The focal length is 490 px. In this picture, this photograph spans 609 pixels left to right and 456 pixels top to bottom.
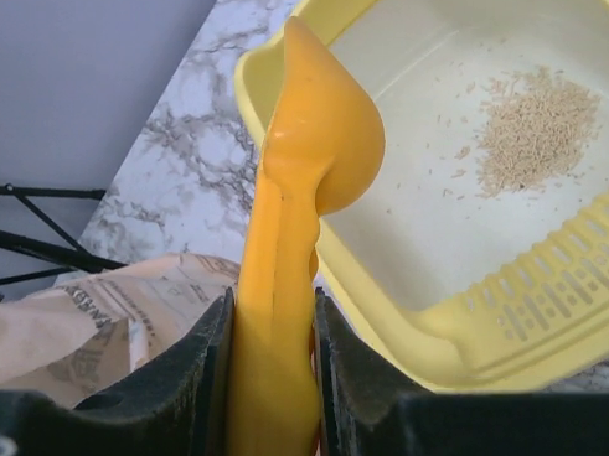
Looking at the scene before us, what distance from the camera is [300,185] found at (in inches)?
6.54

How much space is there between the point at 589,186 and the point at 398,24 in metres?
0.24

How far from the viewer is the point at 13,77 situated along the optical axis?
65.9 centimetres

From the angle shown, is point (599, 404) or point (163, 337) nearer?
point (599, 404)

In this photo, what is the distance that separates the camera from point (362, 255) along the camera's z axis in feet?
1.53

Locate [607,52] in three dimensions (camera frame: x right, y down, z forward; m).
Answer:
(0.249, -0.144, 0.404)

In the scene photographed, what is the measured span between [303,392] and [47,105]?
728 millimetres

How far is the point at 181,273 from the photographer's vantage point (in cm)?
42.1

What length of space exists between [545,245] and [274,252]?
8.72 inches

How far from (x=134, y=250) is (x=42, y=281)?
7.57 inches

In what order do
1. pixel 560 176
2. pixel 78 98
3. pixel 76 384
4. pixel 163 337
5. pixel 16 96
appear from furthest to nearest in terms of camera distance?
pixel 78 98 > pixel 16 96 > pixel 560 176 > pixel 163 337 > pixel 76 384

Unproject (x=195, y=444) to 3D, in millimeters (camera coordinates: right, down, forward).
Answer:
(-18, 35, 78)

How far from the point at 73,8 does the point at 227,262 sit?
1.555 feet

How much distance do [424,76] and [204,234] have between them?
1.034ft

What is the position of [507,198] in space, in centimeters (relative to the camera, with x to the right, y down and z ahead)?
(17.0, -2.4, 40.9)

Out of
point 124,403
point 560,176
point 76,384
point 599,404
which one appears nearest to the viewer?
point 599,404

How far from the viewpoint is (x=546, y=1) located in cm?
40.8

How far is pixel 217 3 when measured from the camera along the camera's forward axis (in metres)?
0.81

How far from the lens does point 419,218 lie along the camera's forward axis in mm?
448

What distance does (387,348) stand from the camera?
1.039 ft

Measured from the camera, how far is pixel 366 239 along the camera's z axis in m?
0.47

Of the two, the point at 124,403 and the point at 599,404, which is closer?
the point at 599,404

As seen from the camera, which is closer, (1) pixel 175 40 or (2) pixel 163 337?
(2) pixel 163 337
